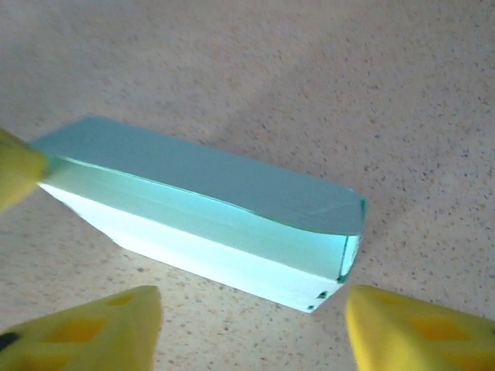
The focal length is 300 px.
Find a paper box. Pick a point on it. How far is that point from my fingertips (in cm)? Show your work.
Where the fingertips would meet: pixel (253, 301), depth ≈ 9.3 cm
Paper box: pixel (201, 194), depth ≈ 12.1 cm
Forward = object depth - fingertip depth = 12.1 - 9.3 = 2.8 cm
Right of the fingertips ≈ -2.0 cm
Down from the fingertips ≈ -3.2 cm
Distance = sqrt(forward^2 + right^2 + down^2) = sqrt(2.8^2 + (-2.0)^2 + (-3.2)^2) = 4.7 cm
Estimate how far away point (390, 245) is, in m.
0.23
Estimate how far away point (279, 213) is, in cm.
11.9
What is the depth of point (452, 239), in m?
0.23
